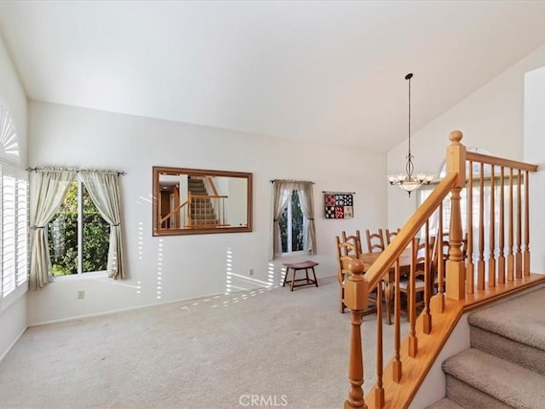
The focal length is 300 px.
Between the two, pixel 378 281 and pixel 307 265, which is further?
pixel 307 265

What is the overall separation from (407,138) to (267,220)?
12.2 feet

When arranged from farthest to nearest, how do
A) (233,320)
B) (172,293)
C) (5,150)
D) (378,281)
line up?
(172,293) > (233,320) > (5,150) > (378,281)

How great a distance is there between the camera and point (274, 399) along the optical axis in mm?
2271

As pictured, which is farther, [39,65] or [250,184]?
[250,184]

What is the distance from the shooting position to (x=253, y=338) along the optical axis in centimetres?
334

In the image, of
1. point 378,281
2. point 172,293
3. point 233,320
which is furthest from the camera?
point 172,293

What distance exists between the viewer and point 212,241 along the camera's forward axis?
198 inches

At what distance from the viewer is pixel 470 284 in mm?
1914

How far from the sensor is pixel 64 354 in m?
3.09

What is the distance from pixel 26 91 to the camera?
148 inches

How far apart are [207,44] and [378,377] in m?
3.61

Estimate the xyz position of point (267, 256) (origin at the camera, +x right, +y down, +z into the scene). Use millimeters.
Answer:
(-82, 949, 5495)

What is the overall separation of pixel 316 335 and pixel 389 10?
3.85 m

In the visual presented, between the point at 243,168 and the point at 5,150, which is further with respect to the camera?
the point at 243,168

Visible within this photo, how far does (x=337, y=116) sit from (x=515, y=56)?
9.98ft

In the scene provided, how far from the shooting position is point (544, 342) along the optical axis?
4.84 feet

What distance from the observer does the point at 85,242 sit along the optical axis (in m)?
4.20

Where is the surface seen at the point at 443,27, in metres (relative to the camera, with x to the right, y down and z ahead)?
(2.29, -2.37, 3.91)

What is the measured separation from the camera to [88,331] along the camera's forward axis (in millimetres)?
3639

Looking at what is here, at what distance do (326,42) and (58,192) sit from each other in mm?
3910

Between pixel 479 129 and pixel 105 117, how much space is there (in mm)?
6282

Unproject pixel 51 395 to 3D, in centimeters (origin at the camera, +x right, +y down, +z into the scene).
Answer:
(-176, 152, 244)
